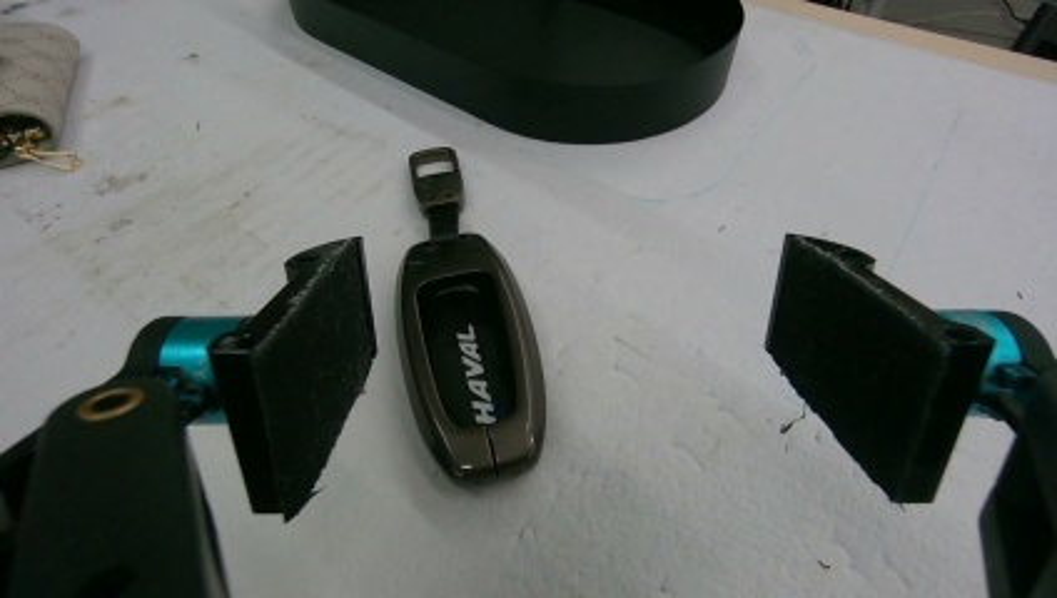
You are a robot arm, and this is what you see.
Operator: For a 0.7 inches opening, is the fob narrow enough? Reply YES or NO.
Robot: NO.
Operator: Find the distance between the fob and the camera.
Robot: 6 inches.
